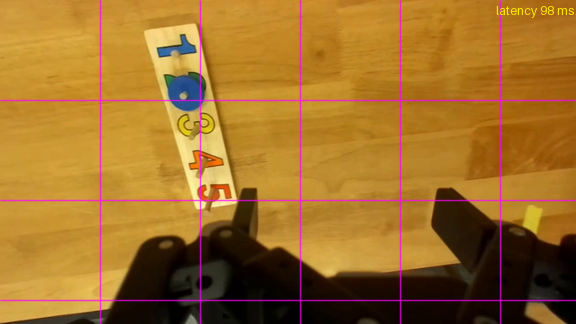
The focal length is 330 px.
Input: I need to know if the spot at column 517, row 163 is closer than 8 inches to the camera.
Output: No
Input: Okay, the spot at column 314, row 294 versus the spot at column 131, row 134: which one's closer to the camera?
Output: Should be the spot at column 314, row 294.
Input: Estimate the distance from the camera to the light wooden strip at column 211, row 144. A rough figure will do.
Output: The camera is 15 inches from the light wooden strip at column 211, row 144.
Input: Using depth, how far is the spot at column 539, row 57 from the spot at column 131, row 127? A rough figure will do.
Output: 19 inches
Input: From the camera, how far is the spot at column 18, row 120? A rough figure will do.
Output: Maybe 15 inches.
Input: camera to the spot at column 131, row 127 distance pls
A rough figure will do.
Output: Roughly 15 inches.
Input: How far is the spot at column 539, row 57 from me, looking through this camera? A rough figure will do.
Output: It's about 15 inches away.
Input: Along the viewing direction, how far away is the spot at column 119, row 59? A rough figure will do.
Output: 14 inches from the camera.
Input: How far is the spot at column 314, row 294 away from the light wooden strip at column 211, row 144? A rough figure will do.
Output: Around 13 inches.
